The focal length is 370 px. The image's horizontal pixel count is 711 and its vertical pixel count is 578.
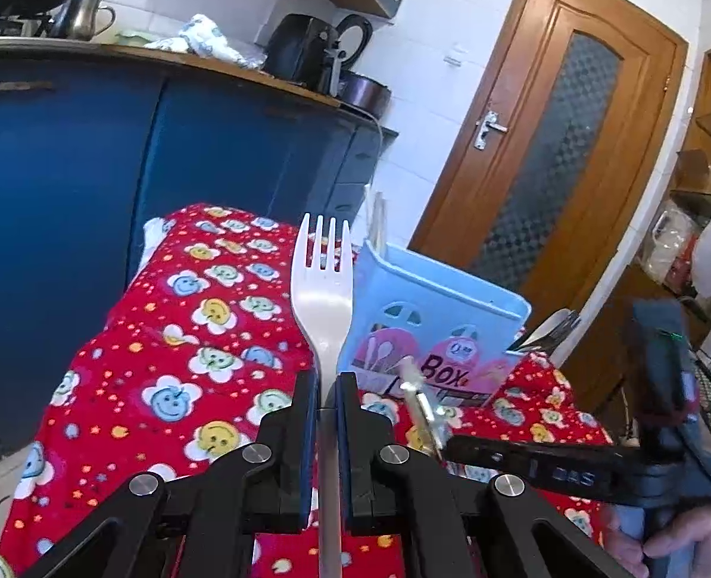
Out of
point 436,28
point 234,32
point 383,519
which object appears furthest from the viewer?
point 436,28

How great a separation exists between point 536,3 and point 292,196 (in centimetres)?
139.9

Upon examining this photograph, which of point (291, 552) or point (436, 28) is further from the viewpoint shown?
point (436, 28)

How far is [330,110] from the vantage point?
100.3 centimetres

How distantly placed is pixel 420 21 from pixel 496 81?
0.462 meters

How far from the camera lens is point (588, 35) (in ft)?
3.525

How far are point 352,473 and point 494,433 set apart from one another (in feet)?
0.948

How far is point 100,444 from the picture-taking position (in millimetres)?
157

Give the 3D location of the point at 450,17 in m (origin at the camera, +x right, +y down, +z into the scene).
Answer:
(0.457, -1.226, 1.298)

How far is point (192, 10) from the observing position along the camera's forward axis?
2.744 feet

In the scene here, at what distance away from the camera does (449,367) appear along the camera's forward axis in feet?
1.007

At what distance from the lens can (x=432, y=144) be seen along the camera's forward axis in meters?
1.531

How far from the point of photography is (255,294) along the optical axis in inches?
14.26

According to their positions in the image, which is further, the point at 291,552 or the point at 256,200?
the point at 256,200

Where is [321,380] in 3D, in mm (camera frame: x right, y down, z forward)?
(-11, 31, 122)

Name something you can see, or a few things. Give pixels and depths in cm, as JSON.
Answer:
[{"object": "fork", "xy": [323, 284], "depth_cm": 14.4}]

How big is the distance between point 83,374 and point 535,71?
1.717 meters

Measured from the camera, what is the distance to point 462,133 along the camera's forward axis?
4.732 feet
